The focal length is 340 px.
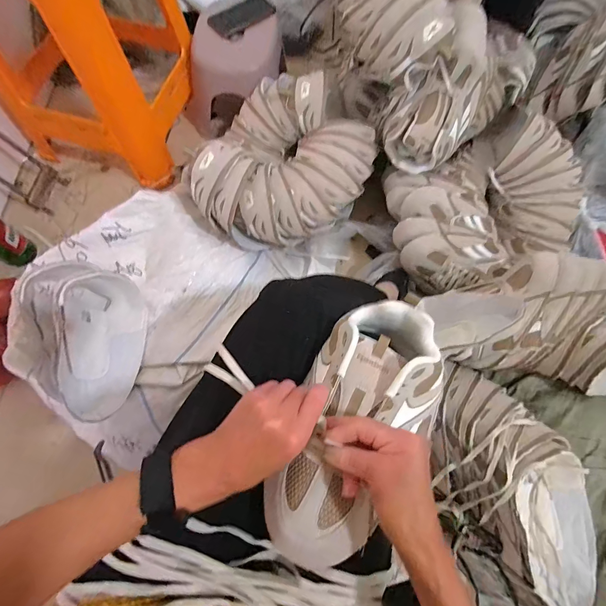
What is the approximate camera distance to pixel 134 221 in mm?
702

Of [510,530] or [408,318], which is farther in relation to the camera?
[510,530]

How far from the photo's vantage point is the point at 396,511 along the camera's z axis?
0.245 meters

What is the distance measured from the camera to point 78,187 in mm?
843

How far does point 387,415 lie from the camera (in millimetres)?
323

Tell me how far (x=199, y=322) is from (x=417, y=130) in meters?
0.553

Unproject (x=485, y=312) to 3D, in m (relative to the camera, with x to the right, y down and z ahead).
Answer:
(0.285, 0.015, 0.535)

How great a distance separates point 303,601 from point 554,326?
539mm

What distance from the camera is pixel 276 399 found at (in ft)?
0.944

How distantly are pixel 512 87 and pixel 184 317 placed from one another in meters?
0.867

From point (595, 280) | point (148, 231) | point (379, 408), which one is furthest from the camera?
point (148, 231)

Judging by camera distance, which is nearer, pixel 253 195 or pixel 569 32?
pixel 253 195

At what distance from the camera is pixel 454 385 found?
0.592 meters

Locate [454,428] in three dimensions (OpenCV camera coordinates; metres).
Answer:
(0.250, 0.208, 0.566)

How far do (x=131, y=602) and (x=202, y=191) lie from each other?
590 mm

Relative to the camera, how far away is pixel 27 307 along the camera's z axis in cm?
55.1

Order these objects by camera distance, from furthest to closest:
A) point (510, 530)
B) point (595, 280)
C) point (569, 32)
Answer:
point (569, 32), point (595, 280), point (510, 530)

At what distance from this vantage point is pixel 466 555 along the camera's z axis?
590mm

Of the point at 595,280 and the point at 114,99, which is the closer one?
the point at 595,280

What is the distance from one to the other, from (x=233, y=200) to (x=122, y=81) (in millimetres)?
382

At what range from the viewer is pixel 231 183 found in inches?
25.14

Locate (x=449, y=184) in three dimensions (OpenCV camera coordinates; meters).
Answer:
(0.310, -0.250, 0.725)

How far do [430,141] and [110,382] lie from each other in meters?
0.730
